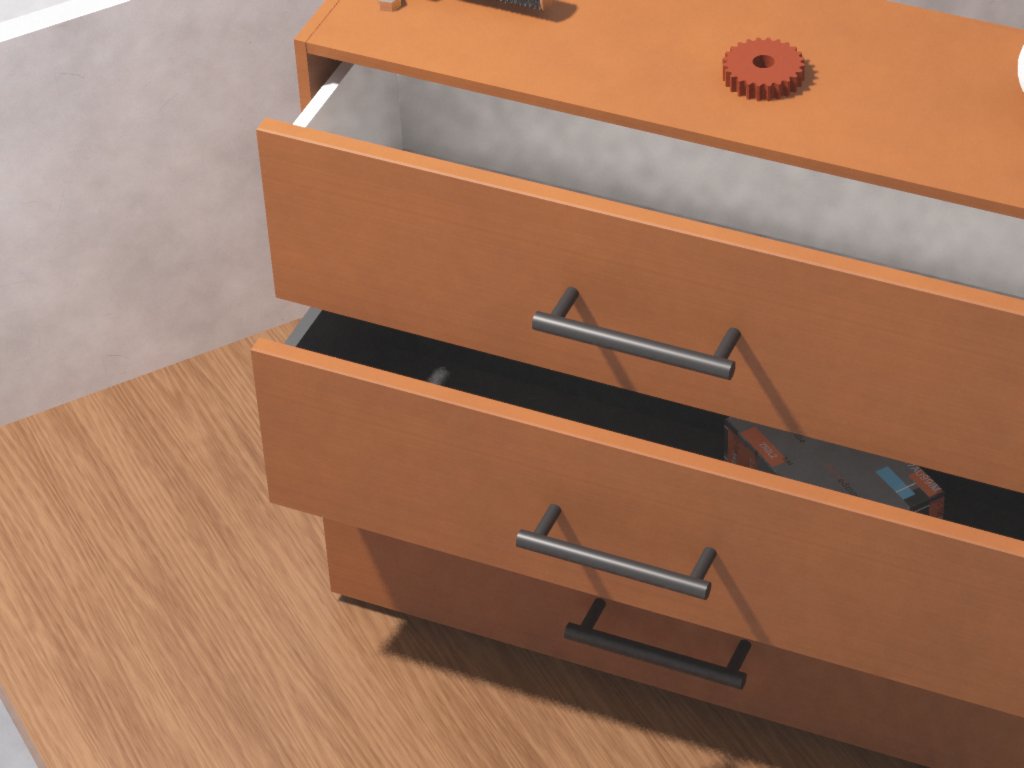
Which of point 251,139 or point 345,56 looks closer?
point 345,56

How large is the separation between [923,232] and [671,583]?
0.859 ft

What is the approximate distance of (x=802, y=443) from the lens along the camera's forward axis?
6.093ft

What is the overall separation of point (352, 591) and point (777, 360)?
17.48 inches

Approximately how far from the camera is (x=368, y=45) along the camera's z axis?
183.6cm

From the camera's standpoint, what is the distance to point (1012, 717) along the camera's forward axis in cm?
189.1

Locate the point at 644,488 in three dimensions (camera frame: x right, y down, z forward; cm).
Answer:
(7.6, 6.0, 180.2)

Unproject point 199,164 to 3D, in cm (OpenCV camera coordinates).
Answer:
(-21.8, -15.3, 217.8)

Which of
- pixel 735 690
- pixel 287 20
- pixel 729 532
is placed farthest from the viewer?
pixel 287 20

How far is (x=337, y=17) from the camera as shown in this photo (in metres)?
1.86

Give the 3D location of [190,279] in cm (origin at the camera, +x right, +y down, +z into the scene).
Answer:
(-23.0, -7.5, 223.7)

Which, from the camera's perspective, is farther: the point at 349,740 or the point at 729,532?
the point at 349,740

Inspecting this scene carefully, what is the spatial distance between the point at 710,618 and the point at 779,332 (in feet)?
0.68

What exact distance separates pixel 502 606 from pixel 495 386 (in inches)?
5.60

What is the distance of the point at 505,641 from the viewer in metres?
2.04

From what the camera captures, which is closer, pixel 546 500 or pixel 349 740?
pixel 546 500

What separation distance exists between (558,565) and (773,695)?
0.19 metres

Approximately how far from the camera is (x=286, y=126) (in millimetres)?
1796

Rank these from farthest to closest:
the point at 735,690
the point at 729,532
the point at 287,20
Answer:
the point at 287,20
the point at 735,690
the point at 729,532

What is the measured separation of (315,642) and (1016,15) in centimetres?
81.9

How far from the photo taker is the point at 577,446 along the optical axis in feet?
5.91

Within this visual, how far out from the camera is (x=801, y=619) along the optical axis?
5.966ft

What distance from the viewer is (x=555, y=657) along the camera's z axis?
6.670ft
